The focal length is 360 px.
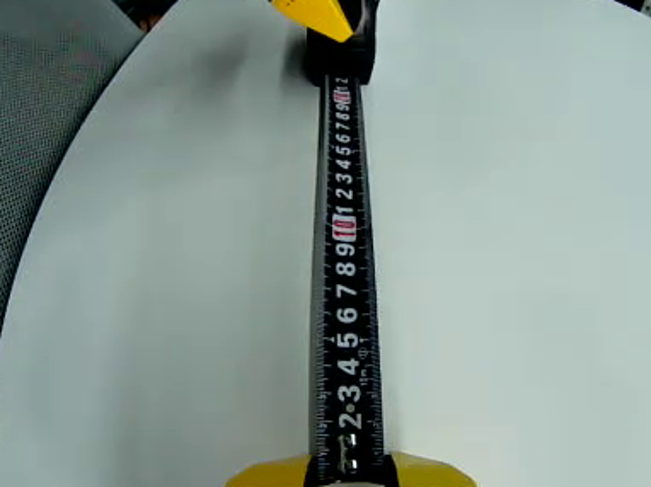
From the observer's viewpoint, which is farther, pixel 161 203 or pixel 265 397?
pixel 161 203

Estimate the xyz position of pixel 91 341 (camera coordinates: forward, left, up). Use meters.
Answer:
(0.150, 0.119, -0.045)

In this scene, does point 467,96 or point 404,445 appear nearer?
point 404,445

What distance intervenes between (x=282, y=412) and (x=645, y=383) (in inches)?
6.87

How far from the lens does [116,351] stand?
0.146 meters

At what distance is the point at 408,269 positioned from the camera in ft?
0.513

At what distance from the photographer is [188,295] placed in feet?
0.521

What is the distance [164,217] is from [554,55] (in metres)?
0.354

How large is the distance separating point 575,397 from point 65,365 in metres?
0.246

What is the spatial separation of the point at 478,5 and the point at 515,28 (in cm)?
5.8

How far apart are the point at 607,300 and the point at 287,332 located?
0.517 feet

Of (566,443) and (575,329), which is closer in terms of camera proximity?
(566,443)

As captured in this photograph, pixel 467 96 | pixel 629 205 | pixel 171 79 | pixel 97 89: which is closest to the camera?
pixel 629 205

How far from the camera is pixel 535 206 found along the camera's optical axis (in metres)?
0.170

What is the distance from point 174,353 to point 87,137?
0.210 metres

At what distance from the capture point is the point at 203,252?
0.557 ft

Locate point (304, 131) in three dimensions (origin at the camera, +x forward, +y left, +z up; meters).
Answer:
(0.207, 0.013, 0.066)

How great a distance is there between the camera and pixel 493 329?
139 millimetres

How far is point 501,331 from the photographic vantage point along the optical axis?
0.138 meters

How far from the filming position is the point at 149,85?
0.265 m

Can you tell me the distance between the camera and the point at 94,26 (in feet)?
0.938

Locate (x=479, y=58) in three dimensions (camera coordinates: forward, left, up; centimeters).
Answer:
(24.8, -12.1, 15.4)

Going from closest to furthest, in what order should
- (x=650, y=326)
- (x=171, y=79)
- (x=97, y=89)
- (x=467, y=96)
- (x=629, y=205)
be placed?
1. (x=650, y=326)
2. (x=629, y=205)
3. (x=467, y=96)
4. (x=171, y=79)
5. (x=97, y=89)
